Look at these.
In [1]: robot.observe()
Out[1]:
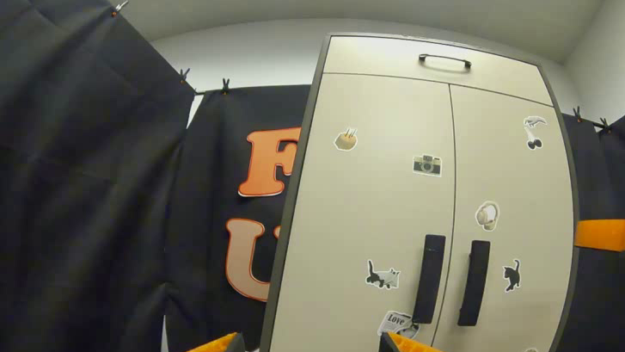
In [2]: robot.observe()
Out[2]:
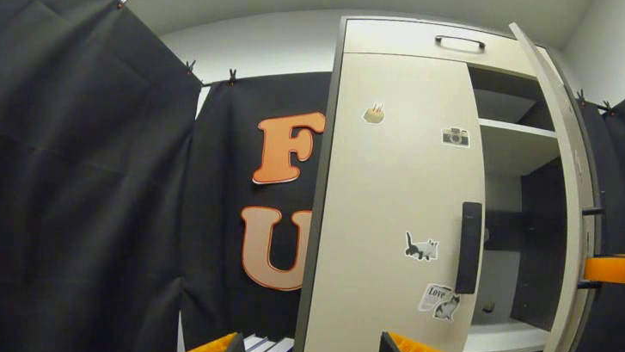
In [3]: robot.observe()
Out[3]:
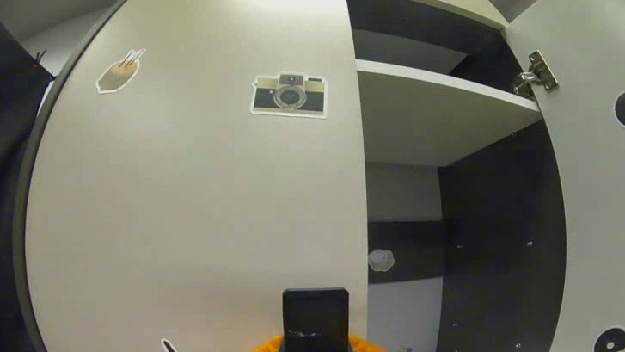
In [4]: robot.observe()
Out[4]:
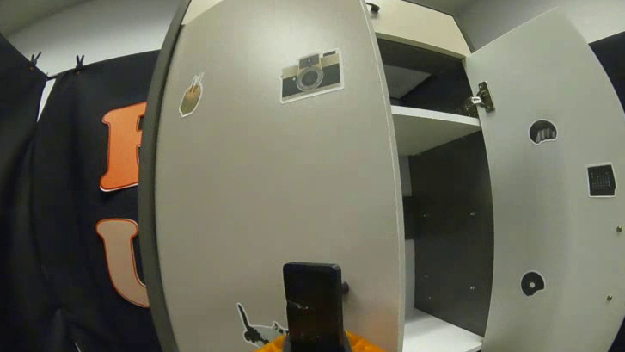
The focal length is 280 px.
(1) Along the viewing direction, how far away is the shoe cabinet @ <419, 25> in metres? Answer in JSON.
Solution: {"result_m": 0.283}
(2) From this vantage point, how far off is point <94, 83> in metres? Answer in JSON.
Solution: {"result_m": 0.576}
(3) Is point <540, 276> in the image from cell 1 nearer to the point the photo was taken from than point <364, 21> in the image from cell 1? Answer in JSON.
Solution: {"result": true}
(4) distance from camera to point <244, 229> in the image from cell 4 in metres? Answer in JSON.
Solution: {"result_m": 0.162}
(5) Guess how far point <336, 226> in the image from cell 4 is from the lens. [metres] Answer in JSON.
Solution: {"result_m": 0.147}
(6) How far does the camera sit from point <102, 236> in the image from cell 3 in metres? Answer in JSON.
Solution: {"result_m": 0.135}
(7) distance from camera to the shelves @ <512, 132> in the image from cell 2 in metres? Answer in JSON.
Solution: {"result_m": 0.413}
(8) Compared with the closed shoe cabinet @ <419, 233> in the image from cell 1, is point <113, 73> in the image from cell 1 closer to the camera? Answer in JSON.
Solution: {"result": false}
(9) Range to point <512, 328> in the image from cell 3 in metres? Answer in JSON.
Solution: {"result_m": 0.248}
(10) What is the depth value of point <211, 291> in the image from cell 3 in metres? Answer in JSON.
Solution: {"result_m": 0.135}
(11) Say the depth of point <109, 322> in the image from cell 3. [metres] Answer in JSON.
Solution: {"result_m": 0.120}
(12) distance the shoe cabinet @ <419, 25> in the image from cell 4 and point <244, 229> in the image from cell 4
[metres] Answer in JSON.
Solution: {"result_m": 0.335}
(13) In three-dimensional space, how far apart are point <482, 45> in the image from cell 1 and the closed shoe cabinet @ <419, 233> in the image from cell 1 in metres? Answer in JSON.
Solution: {"result_m": 2.263}
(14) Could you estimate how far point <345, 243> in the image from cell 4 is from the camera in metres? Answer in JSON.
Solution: {"result_m": 0.144}
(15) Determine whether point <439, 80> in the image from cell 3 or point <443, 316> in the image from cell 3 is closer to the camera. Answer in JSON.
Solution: {"result": "point <439, 80> in the image from cell 3"}
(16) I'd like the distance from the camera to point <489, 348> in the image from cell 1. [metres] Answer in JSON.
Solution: {"result_m": 0.309}
